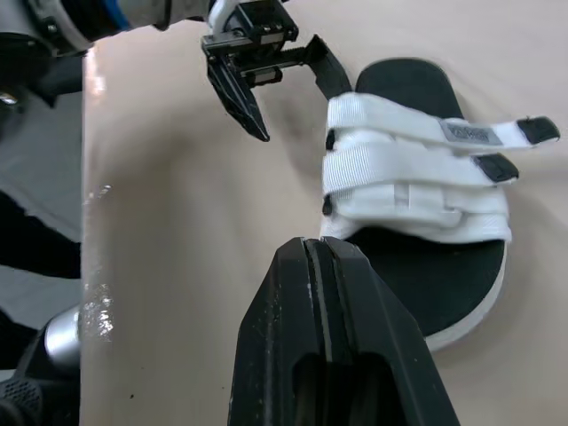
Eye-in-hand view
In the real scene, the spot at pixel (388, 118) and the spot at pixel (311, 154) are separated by 3.8 inches, point to point.
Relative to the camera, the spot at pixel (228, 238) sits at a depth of 9.6 inches.
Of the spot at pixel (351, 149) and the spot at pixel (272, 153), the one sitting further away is the spot at pixel (272, 153).
